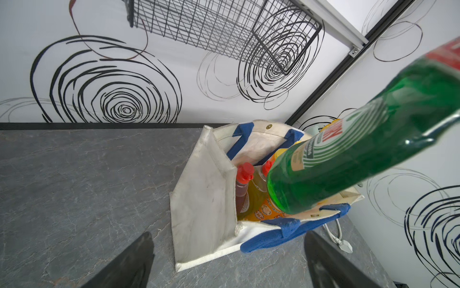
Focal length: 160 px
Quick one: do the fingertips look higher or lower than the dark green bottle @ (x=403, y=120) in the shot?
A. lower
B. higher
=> A. lower
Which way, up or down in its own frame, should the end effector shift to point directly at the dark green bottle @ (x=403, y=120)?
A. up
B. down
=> A. up
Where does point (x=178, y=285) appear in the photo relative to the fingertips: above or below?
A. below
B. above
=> A. below
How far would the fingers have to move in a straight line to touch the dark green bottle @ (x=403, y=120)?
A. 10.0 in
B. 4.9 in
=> B. 4.9 in
